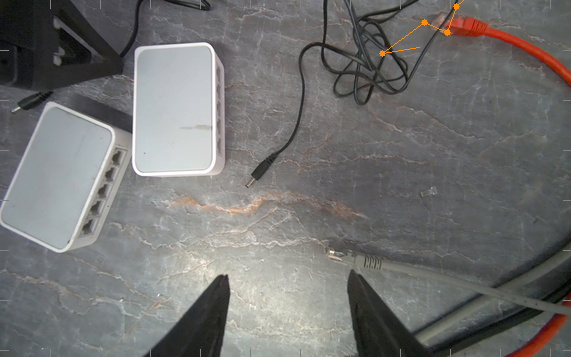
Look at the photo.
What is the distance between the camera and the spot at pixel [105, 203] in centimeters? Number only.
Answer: 17.9
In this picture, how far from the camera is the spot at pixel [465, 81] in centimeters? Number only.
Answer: 18.1
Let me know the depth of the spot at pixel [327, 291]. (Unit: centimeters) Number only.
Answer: 17.2
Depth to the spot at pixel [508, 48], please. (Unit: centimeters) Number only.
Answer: 18.2
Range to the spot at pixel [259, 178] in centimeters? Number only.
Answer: 17.5
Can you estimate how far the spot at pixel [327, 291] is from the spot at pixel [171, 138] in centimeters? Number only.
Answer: 17.8
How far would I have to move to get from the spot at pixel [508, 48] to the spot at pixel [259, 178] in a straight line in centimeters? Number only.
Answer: 25.2
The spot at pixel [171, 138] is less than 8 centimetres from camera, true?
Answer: no
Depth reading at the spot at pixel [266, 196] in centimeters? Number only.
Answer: 17.9
